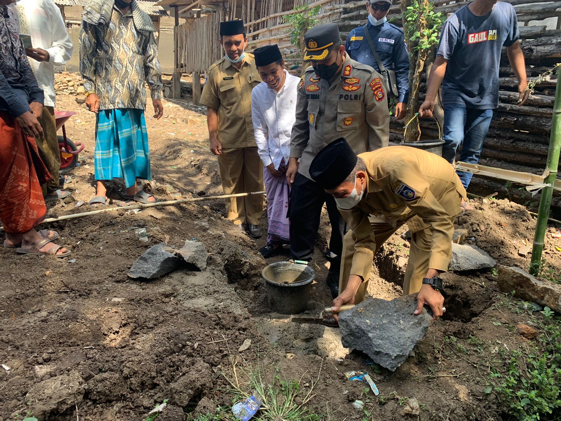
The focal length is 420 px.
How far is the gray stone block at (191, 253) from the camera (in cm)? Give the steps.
Edge pixels: (175, 250), (206, 267)
Real span ≈ 29.4 cm
Span in pixels = √((206 − 175)² + (267 − 250)²) = 35 px
Distance from the camera = focal length × real span / span in pixels = 420 × 29.4 / 35 = 352.8 cm
